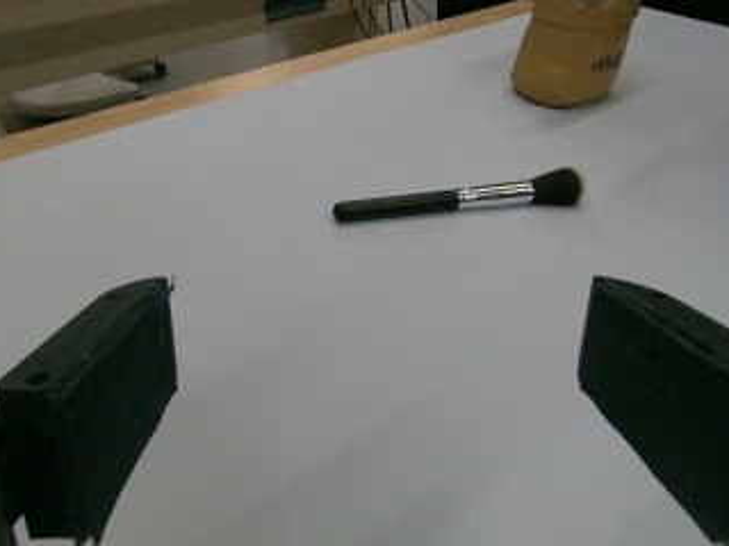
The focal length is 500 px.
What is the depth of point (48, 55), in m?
1.240
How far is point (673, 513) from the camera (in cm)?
16.7
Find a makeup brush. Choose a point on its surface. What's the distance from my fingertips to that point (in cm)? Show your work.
Where the fingertips would meet: at (368, 305), depth: about 11.4 cm
Makeup brush: at (554, 187), depth: about 29.1 cm
Forward = object depth - fingertip depth = 29.1 - 11.4 = 17.7 cm
Right of the fingertips: about 12.5 cm
Down from the fingertips: about -5.8 cm
Distance = sqrt(forward^2 + right^2 + down^2) = sqrt(17.7^2 + 12.5^2 + (-5.8)^2) = 22.4 cm
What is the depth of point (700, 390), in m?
0.070
